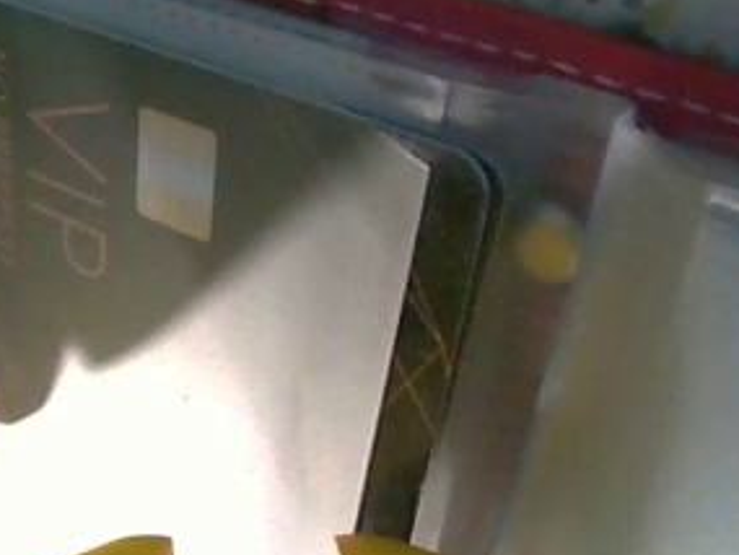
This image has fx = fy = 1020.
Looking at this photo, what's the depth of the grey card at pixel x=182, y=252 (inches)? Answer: 3.8 inches.
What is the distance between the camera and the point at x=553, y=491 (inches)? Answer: 3.4 inches.
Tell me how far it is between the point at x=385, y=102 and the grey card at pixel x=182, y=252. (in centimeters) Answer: 2.8 centimeters.
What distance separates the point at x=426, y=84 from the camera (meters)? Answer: 0.078 meters.
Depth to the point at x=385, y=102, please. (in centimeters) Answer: 8.0 centimeters.
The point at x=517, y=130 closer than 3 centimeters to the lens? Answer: No.
